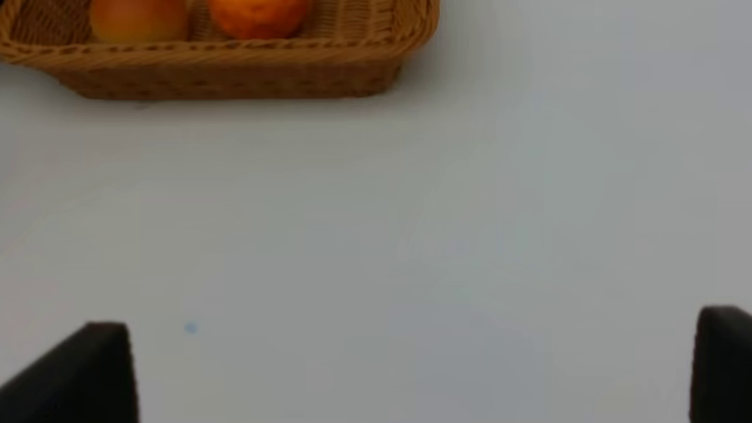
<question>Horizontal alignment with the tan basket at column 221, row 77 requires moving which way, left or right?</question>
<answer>left</answer>
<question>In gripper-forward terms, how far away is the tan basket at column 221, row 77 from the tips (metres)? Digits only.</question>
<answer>0.417</answer>
